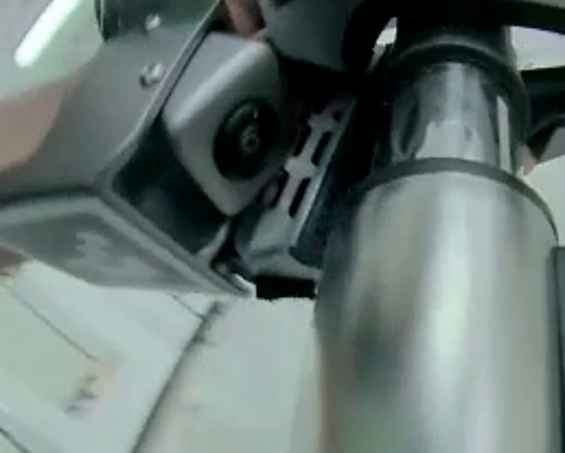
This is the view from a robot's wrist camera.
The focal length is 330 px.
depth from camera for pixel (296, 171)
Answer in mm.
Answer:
121 mm
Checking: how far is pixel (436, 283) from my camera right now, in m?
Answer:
0.062 m
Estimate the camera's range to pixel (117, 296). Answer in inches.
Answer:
139.5 in
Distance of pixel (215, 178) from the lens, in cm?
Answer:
10.5 cm
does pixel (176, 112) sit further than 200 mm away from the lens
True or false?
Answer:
False
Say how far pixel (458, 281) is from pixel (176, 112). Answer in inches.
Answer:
3.2 in
